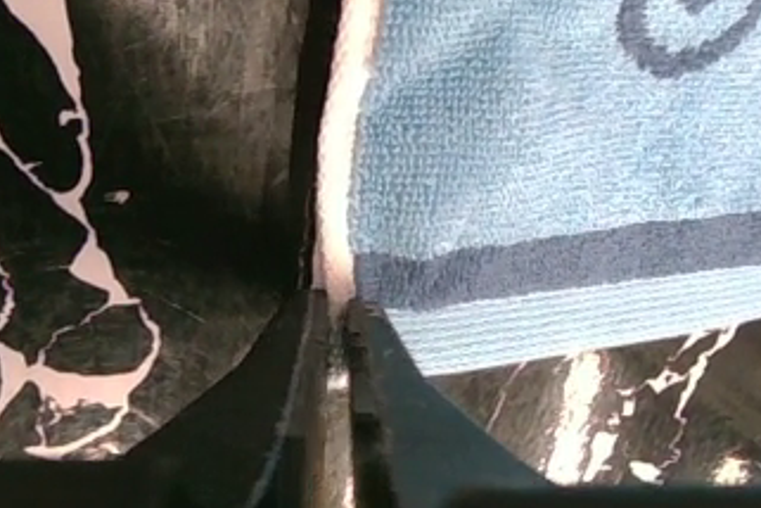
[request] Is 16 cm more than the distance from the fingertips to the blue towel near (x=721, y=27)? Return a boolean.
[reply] True
